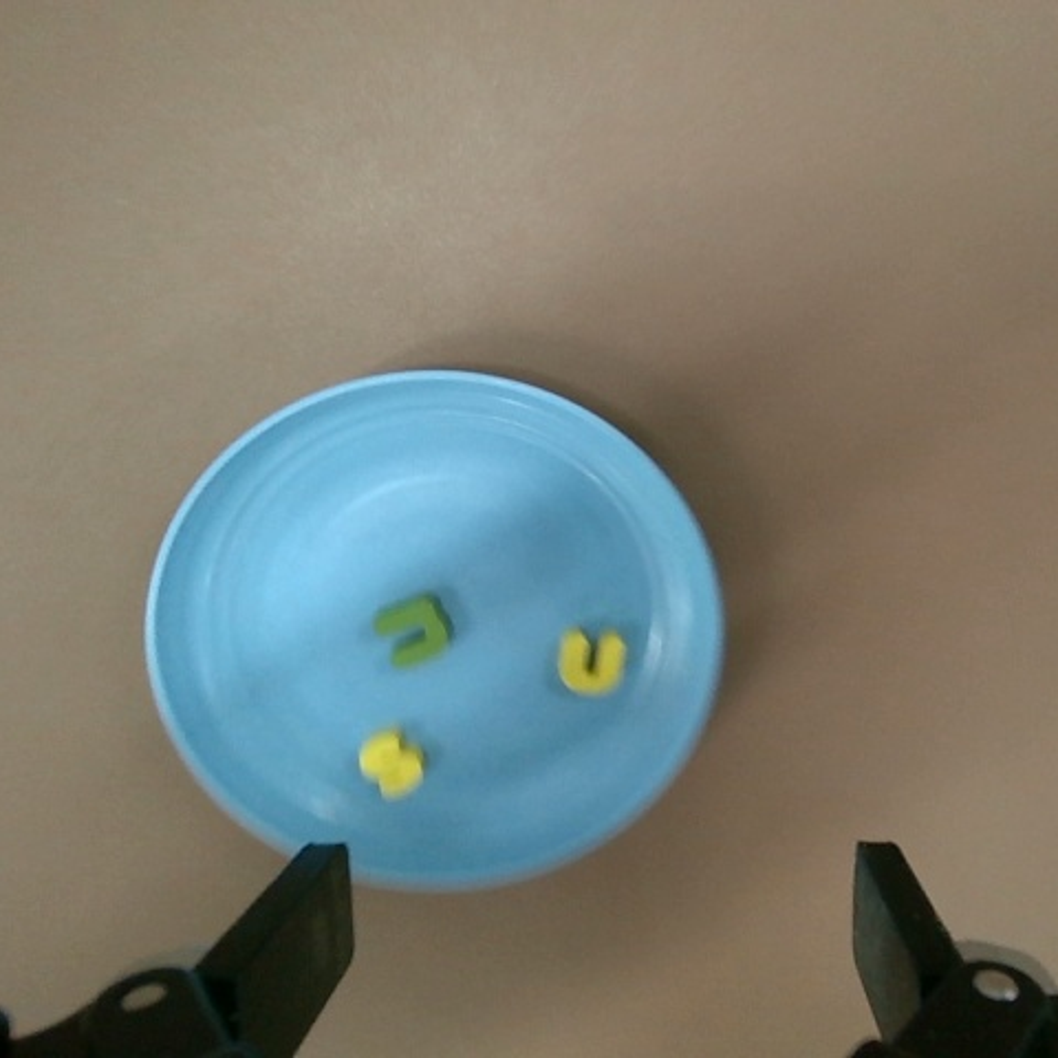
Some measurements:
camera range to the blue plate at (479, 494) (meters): 0.308
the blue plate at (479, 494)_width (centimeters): 19.8
